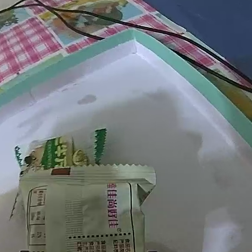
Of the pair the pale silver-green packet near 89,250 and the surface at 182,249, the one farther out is the surface at 182,249.
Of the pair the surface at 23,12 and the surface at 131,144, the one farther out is the surface at 23,12.
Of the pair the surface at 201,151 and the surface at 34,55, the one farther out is the surface at 34,55.
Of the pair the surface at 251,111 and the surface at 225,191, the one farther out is the surface at 251,111.
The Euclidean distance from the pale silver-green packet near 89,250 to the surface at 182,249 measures 8.3 cm.
